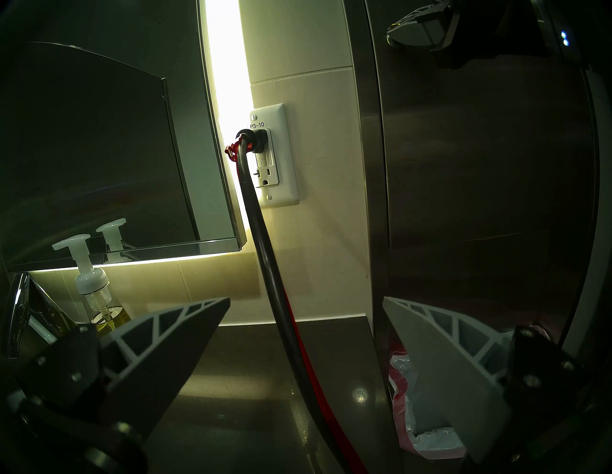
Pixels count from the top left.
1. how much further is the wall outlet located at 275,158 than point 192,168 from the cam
39 mm
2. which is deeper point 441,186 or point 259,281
point 259,281
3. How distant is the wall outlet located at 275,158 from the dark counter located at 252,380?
271 mm
